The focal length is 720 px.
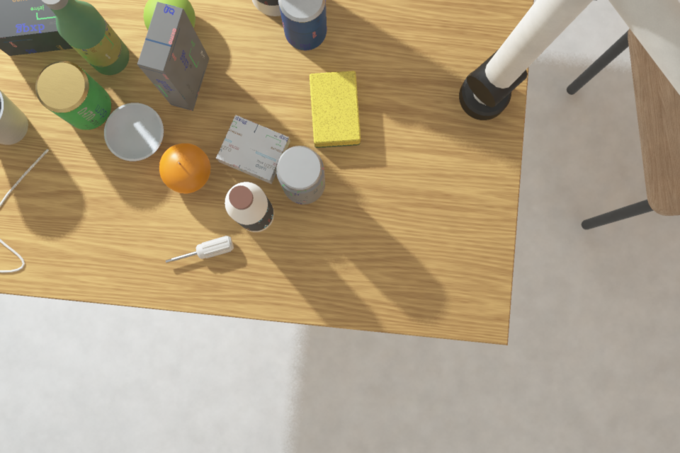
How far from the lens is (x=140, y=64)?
3.005 ft

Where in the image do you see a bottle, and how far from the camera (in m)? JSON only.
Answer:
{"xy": [90, 35], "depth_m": 0.970}

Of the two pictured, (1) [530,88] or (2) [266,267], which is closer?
(2) [266,267]

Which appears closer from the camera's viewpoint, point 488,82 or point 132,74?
point 488,82

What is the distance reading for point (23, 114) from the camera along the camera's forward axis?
1092 mm

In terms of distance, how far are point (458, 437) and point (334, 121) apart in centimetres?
114.8

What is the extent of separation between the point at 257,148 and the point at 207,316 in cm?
96.8

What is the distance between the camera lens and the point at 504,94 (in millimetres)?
997

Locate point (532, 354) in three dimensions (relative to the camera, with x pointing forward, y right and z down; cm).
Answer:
(193.0, 51.6, 34.5)

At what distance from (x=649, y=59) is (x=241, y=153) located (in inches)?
38.33

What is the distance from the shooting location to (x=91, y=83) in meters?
1.01

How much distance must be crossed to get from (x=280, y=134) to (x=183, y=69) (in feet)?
0.56

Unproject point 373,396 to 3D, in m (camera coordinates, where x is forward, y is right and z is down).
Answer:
(1.917, 0.090, 0.452)

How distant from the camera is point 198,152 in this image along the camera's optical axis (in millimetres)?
1043

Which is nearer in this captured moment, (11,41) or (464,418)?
(11,41)

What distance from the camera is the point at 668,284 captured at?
1.95m

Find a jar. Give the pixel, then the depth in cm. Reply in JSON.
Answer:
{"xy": [301, 175], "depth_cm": 96.0}

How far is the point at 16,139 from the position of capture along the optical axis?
42.67 inches

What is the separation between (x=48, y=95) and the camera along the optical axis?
0.99 m
